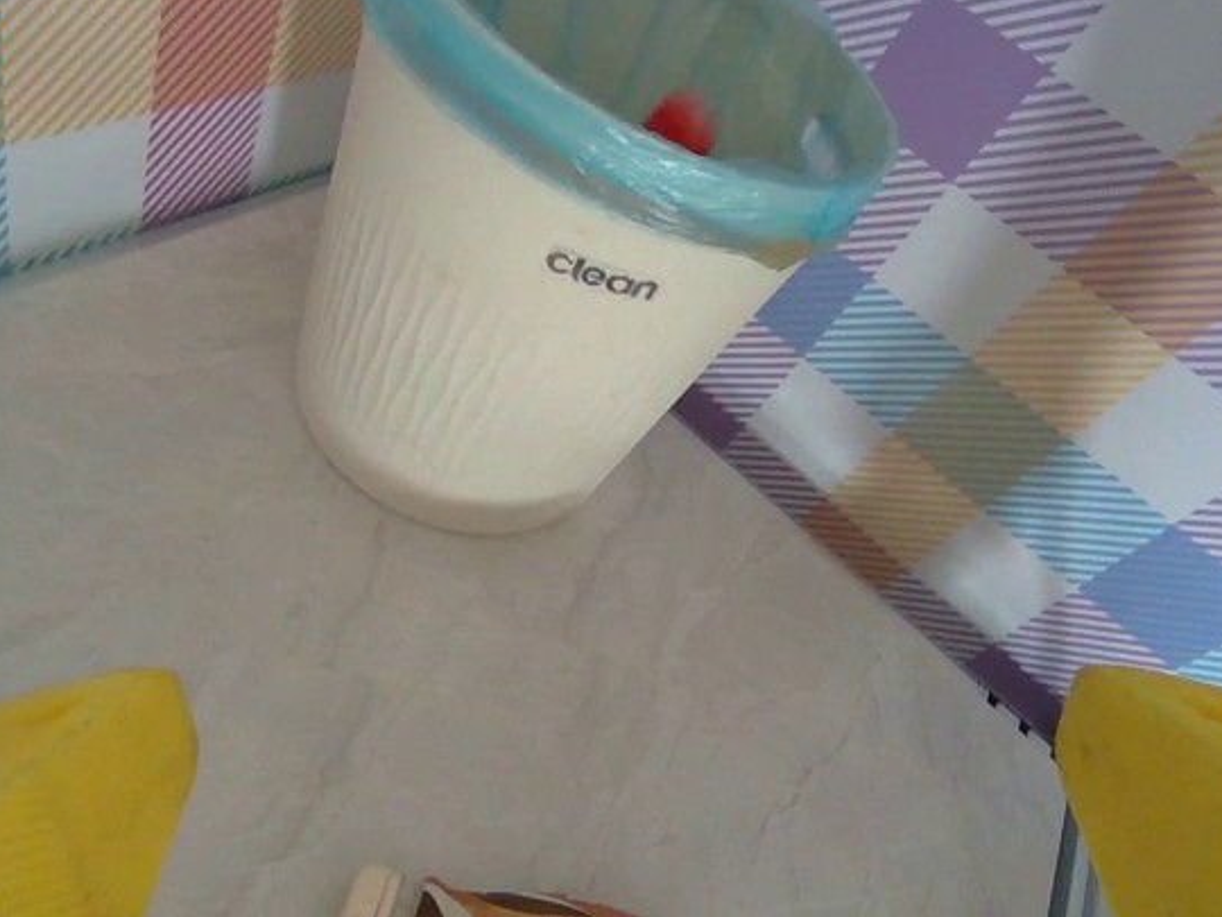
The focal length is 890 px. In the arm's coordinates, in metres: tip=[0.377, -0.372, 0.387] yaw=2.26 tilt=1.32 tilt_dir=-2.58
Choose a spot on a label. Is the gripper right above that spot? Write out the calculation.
Label: at (564, 263)
Where the gripper would land: below the picture
Gap right in the picture ≈ 0.034 m
Gap up in the picture ≈ 0.263 m
Picture right, in the arm's axes = (cos(yaw), sin(yaw)) = (cos(2.26), sin(2.26)) = (-0.636, 0.772)
Picture up, in the arm's axes = (-sin(yaw), cos(yaw)) = (-0.772, -0.636)
Move = gap right × picture right + gap up × picture up = 0.034 × (-0.636, 0.772) + 0.263 × (-0.772, -0.636) = (-0.225, -0.141) m
Goal = tip + move = (0.377, -0.372) + (-0.225, -0.141) = (0.152, -0.513) m
Distance to move = √((-0.225)² + (-0.141)²) = 0.266 m
Lined up (within 0.02 m)? 0.266 ≥ 0.02, so no
